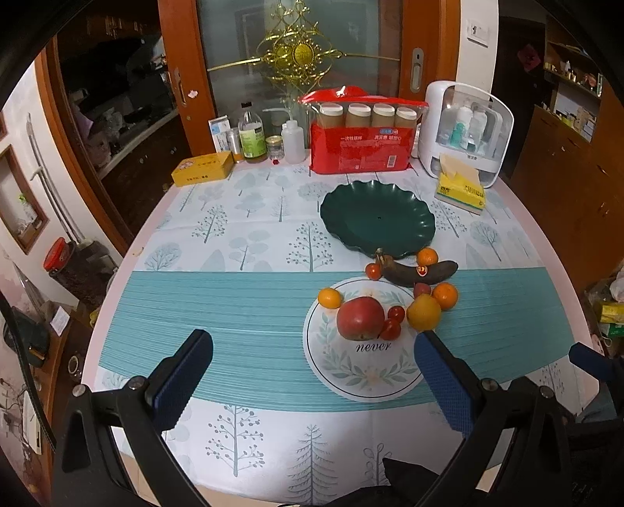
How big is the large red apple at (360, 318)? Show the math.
Physical span ~ 5.8 cm
Edge pixels: (360, 296), (360, 340)
Apparent span = 340 - 296 = 44 px
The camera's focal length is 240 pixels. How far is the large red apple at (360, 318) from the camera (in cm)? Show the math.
Depth = focal length * physical span / apparent span = 240 * 5.8 / 44 = 31.6 cm
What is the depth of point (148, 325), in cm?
35.1
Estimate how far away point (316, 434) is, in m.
0.250
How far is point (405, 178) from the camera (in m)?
0.597
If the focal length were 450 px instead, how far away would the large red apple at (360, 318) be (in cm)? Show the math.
Depth = focal length * physical span / apparent span = 450 * 5.8 / 44 = 59.3 cm
